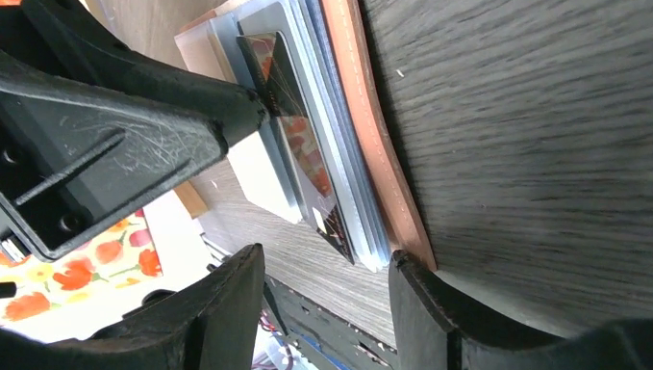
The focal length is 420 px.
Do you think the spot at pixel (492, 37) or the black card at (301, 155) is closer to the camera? the spot at pixel (492, 37)
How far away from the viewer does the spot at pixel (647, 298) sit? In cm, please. 7.7cm
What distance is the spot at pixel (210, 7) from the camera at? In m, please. 0.195m
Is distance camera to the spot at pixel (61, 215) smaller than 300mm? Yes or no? yes
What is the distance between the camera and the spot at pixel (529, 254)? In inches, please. 3.9in
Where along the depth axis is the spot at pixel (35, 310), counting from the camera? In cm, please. 43.6cm
